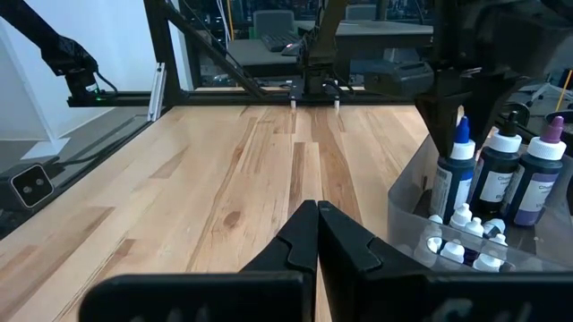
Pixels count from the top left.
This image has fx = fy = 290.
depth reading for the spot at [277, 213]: 0.357 m
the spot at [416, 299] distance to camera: 0.038 m
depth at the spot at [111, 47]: 3.108 m
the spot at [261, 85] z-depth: 0.880 m
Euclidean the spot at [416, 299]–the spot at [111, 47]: 3.845 m
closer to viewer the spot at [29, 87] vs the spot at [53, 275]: the spot at [53, 275]
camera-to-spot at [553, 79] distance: 3.185 m
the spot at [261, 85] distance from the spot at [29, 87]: 2.657 m
